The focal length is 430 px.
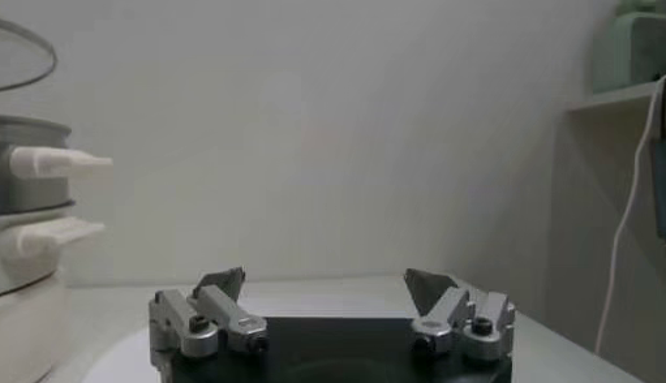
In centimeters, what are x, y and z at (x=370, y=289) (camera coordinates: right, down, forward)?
(5.5, 14.7, 65.3)

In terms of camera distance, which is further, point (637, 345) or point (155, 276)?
point (637, 345)

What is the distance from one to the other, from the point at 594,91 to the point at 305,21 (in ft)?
1.78

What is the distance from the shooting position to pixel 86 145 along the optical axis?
619mm

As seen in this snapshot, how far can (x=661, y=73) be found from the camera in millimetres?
744

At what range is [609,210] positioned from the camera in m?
0.83

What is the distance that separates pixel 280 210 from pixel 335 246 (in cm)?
11.1

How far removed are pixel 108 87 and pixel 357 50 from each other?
1.297 feet

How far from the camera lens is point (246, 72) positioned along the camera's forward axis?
2.167 feet

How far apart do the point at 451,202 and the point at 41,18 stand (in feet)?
2.34

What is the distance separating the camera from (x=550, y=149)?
79.4cm

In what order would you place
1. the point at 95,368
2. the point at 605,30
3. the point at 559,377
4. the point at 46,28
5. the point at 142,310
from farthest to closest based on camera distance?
the point at 605,30, the point at 46,28, the point at 142,310, the point at 559,377, the point at 95,368

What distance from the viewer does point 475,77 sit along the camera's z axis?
29.46 inches

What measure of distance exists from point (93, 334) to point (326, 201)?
1.254 feet

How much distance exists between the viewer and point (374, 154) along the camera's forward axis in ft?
2.36

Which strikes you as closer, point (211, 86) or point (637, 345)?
point (211, 86)

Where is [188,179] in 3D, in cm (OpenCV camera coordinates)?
(-22.7, -2.0, 65.5)

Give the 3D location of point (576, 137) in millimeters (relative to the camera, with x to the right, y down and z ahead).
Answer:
(445, -100, 804)

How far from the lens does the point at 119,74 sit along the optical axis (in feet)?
2.04

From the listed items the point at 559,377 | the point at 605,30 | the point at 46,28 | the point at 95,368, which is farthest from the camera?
the point at 605,30

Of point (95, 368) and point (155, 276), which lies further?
point (155, 276)

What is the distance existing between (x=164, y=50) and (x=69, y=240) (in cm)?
38.8

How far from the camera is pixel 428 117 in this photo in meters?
0.73
